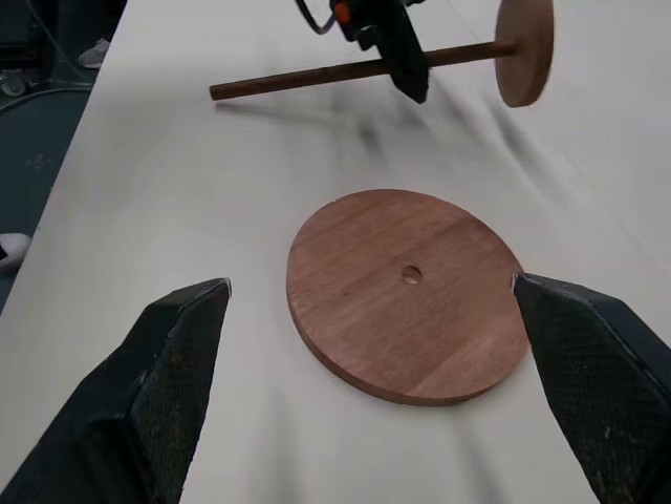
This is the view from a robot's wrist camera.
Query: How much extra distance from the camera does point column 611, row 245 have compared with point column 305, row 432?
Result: Something like 10 cm.
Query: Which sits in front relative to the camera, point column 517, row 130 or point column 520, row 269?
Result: It's point column 520, row 269.
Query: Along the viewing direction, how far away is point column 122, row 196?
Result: About 26 cm from the camera.
